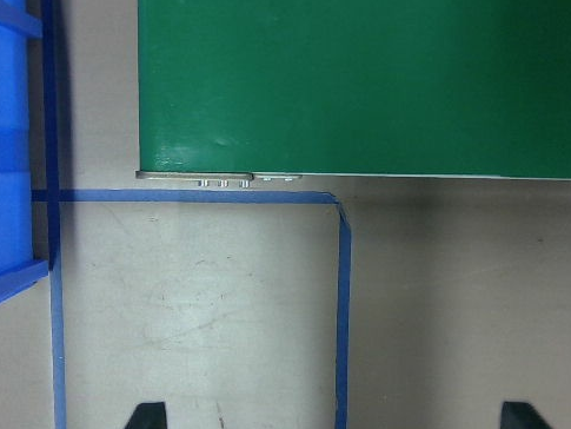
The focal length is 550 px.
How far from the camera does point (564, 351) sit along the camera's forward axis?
455mm

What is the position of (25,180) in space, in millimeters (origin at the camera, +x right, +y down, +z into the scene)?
(-207, -27, 438)

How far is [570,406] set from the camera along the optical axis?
0.46 m

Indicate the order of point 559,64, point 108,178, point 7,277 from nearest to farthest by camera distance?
point 559,64 < point 7,277 < point 108,178

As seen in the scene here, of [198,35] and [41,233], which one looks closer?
[198,35]

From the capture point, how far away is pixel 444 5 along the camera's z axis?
1.191ft

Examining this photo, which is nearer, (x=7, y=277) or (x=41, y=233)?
(x=7, y=277)

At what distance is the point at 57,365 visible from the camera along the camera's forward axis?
0.47 metres

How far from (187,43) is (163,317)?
8.82 inches

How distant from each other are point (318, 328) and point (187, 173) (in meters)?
0.18

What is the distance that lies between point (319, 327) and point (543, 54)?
0.27m

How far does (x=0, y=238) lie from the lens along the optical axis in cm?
40.1

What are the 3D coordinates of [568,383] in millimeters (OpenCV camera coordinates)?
(240, 144, 458)

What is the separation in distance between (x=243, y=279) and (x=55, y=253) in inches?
6.14

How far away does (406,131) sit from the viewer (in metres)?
0.37

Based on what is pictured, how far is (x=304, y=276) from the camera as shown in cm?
45.3

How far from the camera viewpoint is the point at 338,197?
44.5 centimetres

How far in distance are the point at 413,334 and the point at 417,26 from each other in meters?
0.24

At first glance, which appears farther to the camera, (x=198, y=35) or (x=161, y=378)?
(x=161, y=378)

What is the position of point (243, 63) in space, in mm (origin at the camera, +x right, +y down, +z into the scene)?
(-28, -102, 369)

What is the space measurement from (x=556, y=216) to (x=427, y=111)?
162 millimetres

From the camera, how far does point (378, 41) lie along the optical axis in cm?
36.7

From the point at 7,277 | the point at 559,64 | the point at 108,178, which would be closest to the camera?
the point at 559,64
